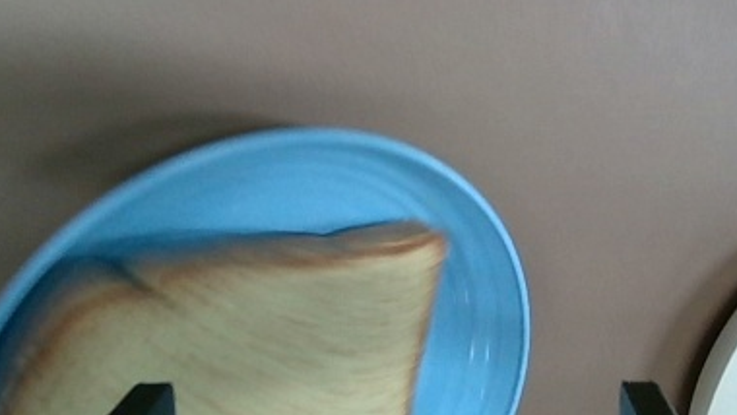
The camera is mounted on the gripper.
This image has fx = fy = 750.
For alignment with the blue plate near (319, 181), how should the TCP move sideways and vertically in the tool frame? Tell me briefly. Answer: Slide 3.4 cm left and 3.0 cm up.
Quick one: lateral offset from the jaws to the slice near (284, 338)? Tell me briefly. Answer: Estimate: 4.4 cm left.
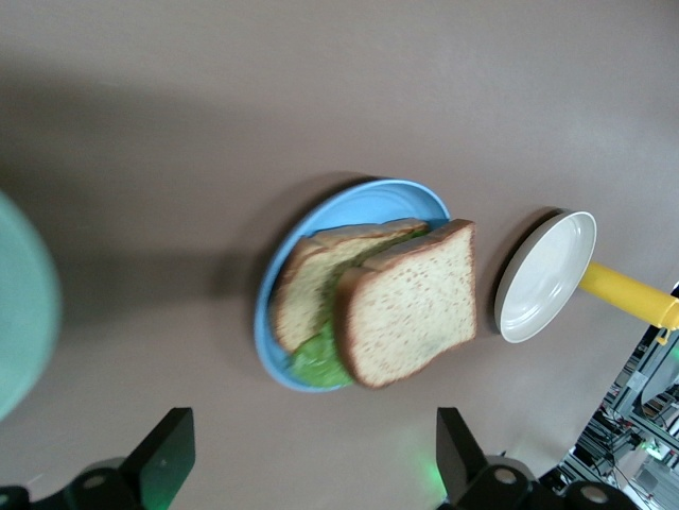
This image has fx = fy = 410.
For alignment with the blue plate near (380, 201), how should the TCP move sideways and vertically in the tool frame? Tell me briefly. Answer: Slide 4.0 cm right and 9.4 cm up.
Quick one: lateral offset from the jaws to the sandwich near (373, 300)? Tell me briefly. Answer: Estimate: 3.2 cm right.
